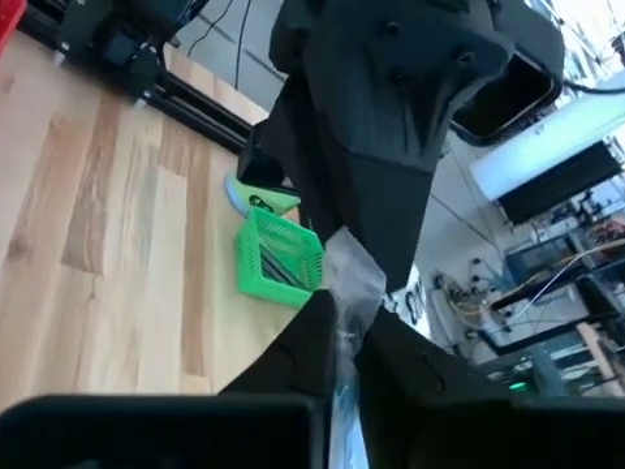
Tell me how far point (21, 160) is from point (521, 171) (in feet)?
13.807

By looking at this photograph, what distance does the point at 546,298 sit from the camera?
352.9 cm

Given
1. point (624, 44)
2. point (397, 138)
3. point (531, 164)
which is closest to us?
point (397, 138)

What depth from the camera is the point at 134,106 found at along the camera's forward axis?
1.866ft

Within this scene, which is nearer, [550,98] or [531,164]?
[550,98]

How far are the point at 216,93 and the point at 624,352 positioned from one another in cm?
353.1

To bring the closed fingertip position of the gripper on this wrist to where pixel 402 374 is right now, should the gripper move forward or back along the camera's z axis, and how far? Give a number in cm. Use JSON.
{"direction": "back", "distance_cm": 4.4}

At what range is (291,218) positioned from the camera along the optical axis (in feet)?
2.359

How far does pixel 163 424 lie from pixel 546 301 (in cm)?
404.6

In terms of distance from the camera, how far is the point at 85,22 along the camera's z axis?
518mm

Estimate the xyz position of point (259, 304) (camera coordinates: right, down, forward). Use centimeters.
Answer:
(-7.1, 9.3, 56.0)

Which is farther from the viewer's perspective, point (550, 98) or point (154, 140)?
point (154, 140)

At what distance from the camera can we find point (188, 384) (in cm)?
42.3

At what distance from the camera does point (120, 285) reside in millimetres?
420

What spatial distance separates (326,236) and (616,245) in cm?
386.5

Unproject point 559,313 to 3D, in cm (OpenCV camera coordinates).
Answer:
(200.3, 64.1, 346.0)

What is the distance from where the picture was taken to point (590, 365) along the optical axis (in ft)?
9.502

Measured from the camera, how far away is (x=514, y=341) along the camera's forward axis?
3375mm

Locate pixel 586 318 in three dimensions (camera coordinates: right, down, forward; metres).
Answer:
(2.041, 0.626, 3.175)

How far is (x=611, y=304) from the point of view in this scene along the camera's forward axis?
309.6cm

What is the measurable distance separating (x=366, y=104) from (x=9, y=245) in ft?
1.224

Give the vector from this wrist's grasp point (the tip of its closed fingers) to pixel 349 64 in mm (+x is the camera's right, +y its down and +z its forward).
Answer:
(3, -66, 8)

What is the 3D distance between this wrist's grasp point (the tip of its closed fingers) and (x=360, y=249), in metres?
0.016

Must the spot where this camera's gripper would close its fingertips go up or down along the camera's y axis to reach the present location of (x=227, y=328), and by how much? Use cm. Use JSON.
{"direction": "down", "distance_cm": 9.3}

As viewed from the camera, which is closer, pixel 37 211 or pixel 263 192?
pixel 37 211

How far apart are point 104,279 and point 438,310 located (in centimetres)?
313.3

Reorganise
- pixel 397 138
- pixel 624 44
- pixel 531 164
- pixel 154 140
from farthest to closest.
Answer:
pixel 531 164, pixel 624 44, pixel 154 140, pixel 397 138
